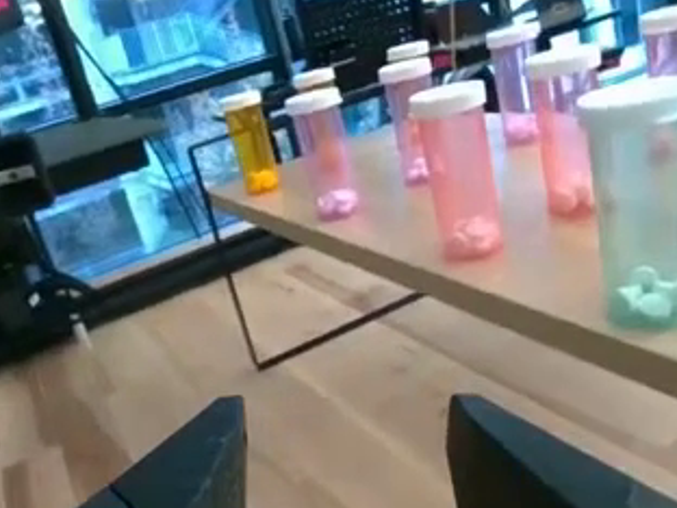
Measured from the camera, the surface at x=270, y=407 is 49.1 cm away.
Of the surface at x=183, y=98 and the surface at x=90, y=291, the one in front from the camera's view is the surface at x=90, y=291.
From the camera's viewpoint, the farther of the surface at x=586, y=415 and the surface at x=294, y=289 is the surface at x=294, y=289.
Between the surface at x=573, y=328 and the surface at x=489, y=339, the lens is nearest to the surface at x=573, y=328.
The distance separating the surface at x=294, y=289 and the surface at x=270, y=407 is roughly 21.4 cm.
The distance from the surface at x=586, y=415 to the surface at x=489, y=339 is 11.7 cm.
